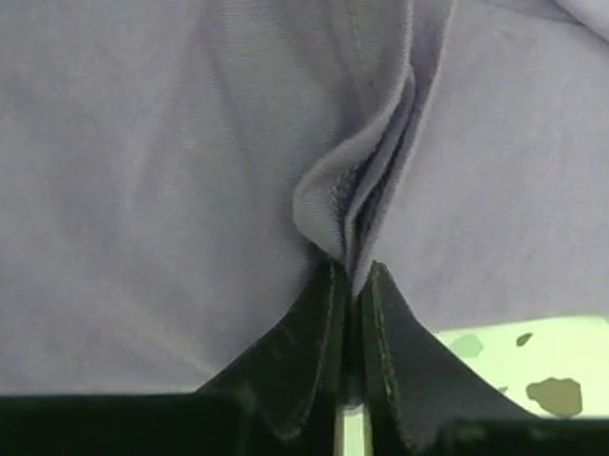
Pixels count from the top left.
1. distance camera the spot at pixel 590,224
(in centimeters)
22 centimeters
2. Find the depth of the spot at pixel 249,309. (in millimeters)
188 millimeters
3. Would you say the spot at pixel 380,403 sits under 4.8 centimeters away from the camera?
nope
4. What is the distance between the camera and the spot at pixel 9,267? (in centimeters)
18 centimeters
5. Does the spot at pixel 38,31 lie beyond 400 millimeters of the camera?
nope
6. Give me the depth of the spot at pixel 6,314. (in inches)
7 inches
